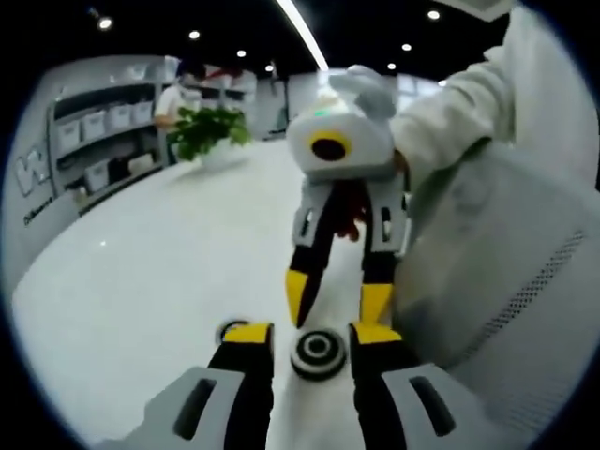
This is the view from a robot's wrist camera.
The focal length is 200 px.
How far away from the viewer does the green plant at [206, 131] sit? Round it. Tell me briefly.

It's 25 inches away.

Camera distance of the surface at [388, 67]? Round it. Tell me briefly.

133 inches or so.

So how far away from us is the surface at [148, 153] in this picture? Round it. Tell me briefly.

The surface at [148, 153] sits about 76 inches away.

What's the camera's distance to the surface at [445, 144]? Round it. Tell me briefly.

Depth: 7 inches.

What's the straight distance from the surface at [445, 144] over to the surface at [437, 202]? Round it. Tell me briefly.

3 inches

